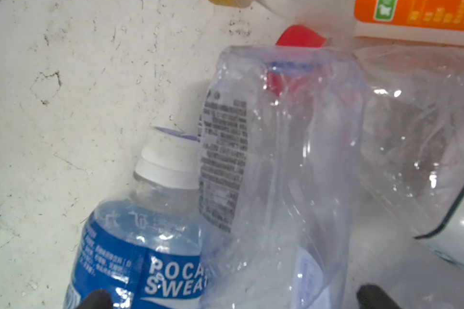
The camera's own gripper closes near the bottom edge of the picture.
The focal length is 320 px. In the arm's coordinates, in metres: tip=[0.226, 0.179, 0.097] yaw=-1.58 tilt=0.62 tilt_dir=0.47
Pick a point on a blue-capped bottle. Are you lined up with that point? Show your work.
Blue-capped bottle: at (139, 249)
Where the gripper would land if lowered straight down: (276, 232)
Gap right in the image ~ -0.044 m
Gap up in the image ~ 0.005 m, after correcting for the viewing angle (in raw pixels, the point is below the landing spot)
Image right, in the arm's axes = (cos(yaw), sin(yaw)) = (cos(-1.58), sin(-1.58)) = (-0.009, -1.000)
Image up, in the arm's axes = (-sin(yaw), cos(yaw)) = (1.000, -0.009)
Move = gap right * image right + gap up * image up = -0.044 * (-0.009, -1.000) + 0.005 * (1.000, -0.009) = (0.005, 0.044) m
New position = tip + move = (0.226, 0.179) + (0.005, 0.044) = (0.231, 0.223) m
Distance to move = sqrt(0.005**2 + 0.044**2) = 0.044 m
Lined up (within 0.02 m)? 0.044 >= 0.02, so no
